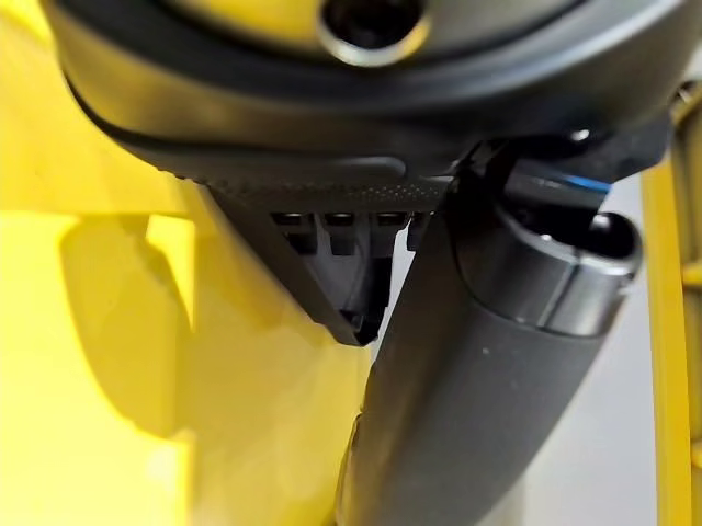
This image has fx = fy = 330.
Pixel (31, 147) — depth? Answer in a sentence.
Its depth is about 3.4 inches.
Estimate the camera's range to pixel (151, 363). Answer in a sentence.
The depth is 4.4 inches.
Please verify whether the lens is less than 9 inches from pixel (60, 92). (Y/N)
Y.
